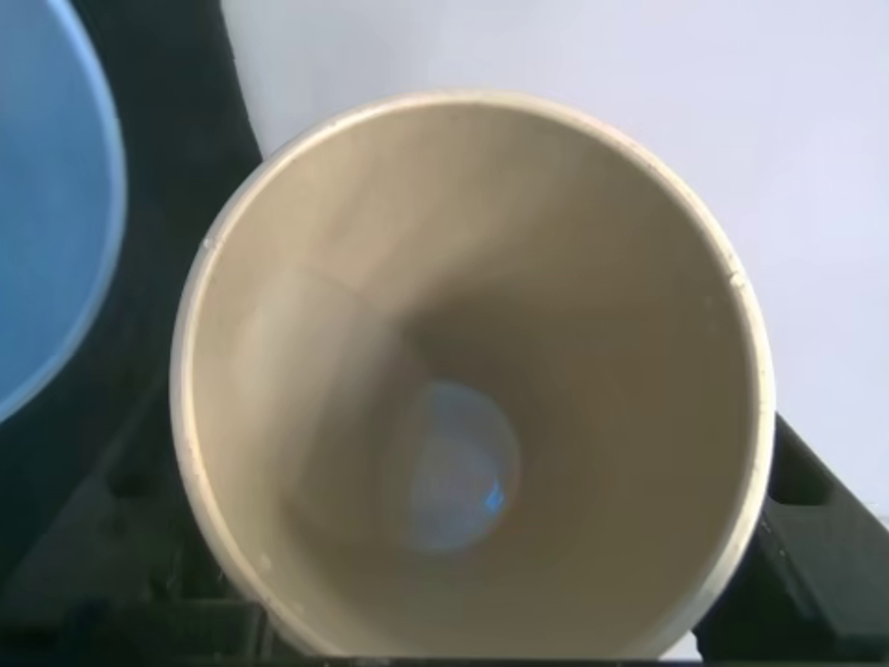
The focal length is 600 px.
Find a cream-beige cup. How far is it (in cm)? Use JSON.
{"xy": [471, 371], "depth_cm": 14.1}
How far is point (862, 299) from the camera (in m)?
0.278
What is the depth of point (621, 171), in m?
0.083
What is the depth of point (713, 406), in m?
0.080
